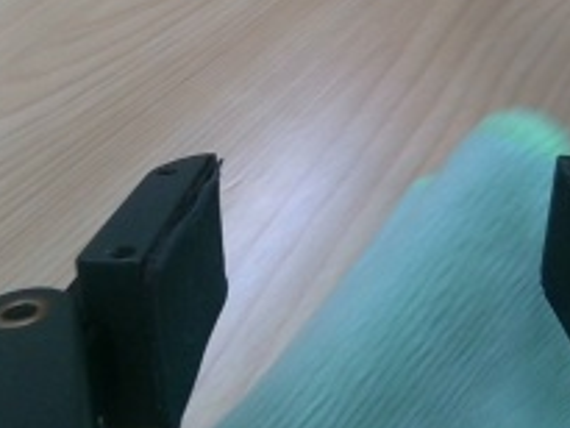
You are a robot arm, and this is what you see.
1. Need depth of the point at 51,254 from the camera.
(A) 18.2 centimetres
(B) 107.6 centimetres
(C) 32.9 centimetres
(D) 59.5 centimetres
(A) 18.2 centimetres
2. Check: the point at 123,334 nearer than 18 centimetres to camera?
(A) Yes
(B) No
(A) Yes
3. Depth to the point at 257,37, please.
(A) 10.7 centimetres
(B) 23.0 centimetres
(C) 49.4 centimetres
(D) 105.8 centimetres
(B) 23.0 centimetres
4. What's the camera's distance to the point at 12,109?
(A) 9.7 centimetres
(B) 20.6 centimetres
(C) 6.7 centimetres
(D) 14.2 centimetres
(B) 20.6 centimetres
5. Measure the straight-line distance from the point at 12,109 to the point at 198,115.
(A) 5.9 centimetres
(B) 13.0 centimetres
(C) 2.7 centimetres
(A) 5.9 centimetres
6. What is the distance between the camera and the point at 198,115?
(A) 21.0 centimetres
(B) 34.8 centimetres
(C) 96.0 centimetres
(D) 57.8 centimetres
(A) 21.0 centimetres
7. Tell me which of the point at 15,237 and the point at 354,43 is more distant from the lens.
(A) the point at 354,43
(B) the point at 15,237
(A) the point at 354,43
